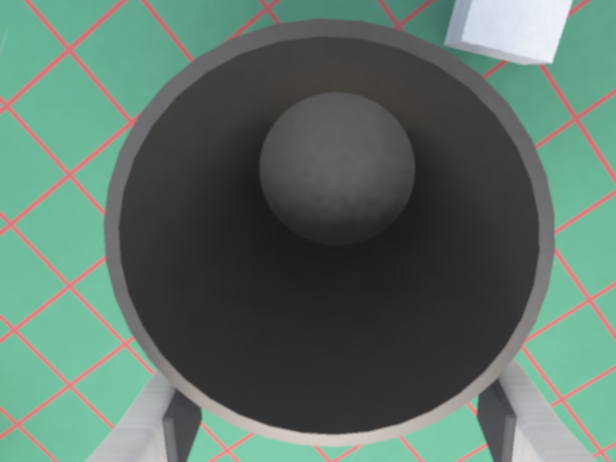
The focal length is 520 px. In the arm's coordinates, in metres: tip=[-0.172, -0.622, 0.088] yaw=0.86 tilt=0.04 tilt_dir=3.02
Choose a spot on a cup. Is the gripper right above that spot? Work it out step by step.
Cup: at (329, 233)
Where the gripper would land: (339, 379)
Error right in the image ≈ -0.005 m
Error up in the image ≈ 0.018 m
Image right, in the arm's axes = (cos(yaw), sin(yaw)) = (cos(0.86), sin(0.86)) = (0.652, 0.758)
Image up, in the arm's axes = (-sin(yaw), cos(yaw)) = (-0.758, 0.652)
Move = error right · image right + error up · image up = -0.005 · (0.652, 0.758) + 0.018 · (-0.758, 0.652) = (-0.017, 0.008) m
Goal = tip + move = (-0.172, -0.622) + (-0.017, 0.008) = (-0.189, -0.614) m
Length of the move = √((-0.017)² + 0.008²) = 0.019 m
Lined up (within 0.02 m)? 0.019 < 0.02, so yes
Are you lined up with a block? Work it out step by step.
Block: at (513, 6)
Where the gripper would land: (339, 379)
Error right in the image ≈ 0.050 m
Error up in the image ≈ 0.095 m
Image right, in the arm's axes = (cos(yaw), sin(yaw)) = (cos(0.86), sin(0.86)) = (0.652, 0.758)
Image up, in the arm's axes = (-sin(yaw), cos(yaw)) = (-0.758, 0.652)
Move = error right · image right + error up · image up = 0.050 · (0.652, 0.758) + 0.095 · (-0.758, 0.652) = (-0.039, 0.100) m
Goal = tip + move = (-0.172, -0.622) + (-0.039, 0.100) = (-0.211, -0.522) m
Length of the move = √((-0.039)² + 0.100²) = 0.107 m
Lined up (within 0.02 m)? 0.107 ≥ 0.02, so no
